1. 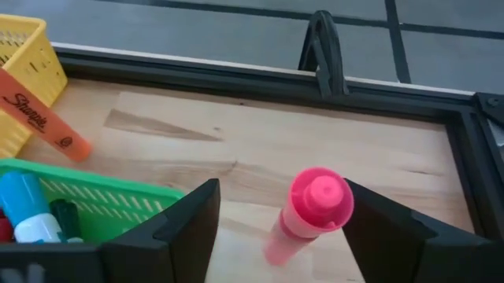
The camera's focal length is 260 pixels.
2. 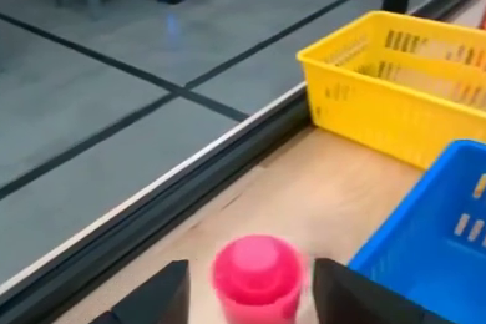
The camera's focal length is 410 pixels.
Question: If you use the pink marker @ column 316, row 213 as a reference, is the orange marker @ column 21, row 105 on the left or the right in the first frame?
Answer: left

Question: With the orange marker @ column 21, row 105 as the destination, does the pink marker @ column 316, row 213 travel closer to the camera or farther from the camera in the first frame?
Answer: farther

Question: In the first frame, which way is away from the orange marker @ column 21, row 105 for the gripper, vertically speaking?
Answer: down

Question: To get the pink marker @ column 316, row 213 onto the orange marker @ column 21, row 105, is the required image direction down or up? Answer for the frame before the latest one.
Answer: up

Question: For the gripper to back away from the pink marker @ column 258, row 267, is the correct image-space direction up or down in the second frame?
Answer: down

